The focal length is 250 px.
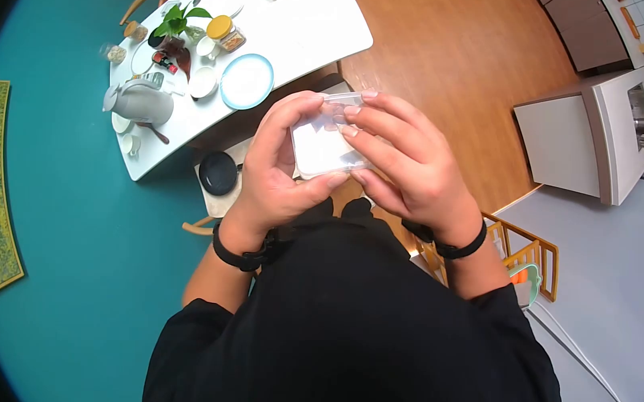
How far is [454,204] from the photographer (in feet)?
0.712

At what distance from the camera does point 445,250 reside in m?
0.281

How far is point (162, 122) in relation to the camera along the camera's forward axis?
2.683 feet

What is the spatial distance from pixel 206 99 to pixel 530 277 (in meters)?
1.332

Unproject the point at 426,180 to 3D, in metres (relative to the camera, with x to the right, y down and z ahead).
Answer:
(0.085, -0.017, 0.187)

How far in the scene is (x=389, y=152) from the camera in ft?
0.610

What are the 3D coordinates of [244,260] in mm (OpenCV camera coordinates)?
(-98, 74, 292)

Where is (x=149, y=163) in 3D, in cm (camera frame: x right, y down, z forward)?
(-74.8, -15.7, 86.3)

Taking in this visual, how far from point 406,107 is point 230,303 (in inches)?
13.37

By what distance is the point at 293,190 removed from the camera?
0.218 m

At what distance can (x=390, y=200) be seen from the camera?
21.4 cm

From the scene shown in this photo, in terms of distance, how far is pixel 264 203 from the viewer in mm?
233

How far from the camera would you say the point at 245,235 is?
26.5cm

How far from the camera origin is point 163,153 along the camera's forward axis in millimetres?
852
